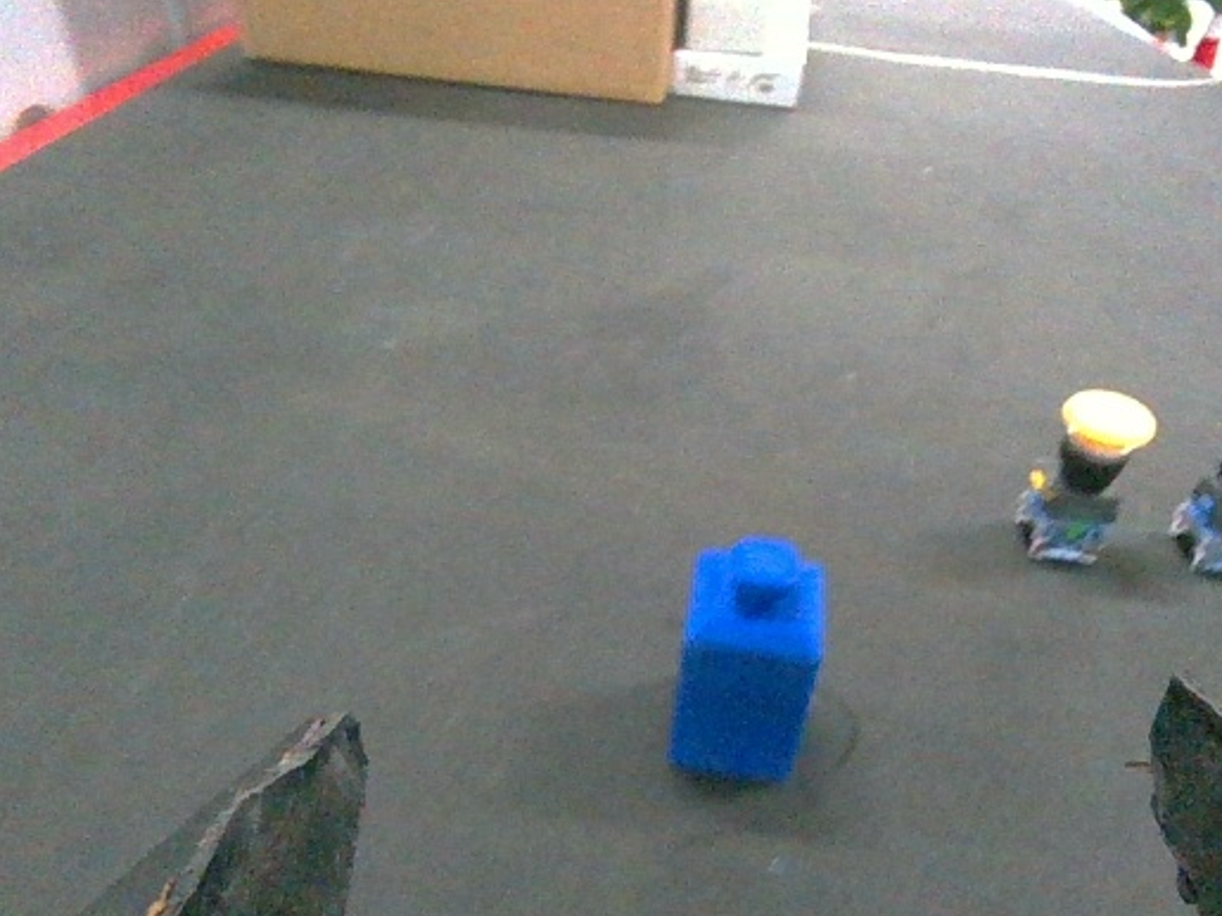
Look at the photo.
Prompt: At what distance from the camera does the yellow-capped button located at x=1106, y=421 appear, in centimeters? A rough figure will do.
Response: The depth is 43 cm.

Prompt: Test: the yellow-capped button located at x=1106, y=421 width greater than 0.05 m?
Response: No

